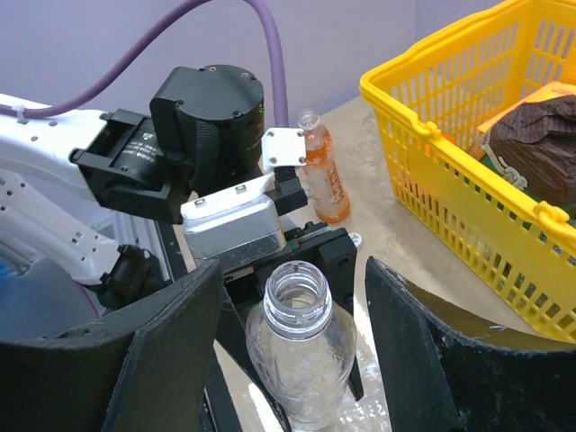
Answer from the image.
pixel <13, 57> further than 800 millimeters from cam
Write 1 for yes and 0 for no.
0

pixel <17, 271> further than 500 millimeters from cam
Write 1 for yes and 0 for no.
1

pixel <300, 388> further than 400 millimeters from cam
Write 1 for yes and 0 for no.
0

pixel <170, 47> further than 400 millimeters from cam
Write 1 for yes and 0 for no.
1

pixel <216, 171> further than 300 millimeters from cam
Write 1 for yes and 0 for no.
0

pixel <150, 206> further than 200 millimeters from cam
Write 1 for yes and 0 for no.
1

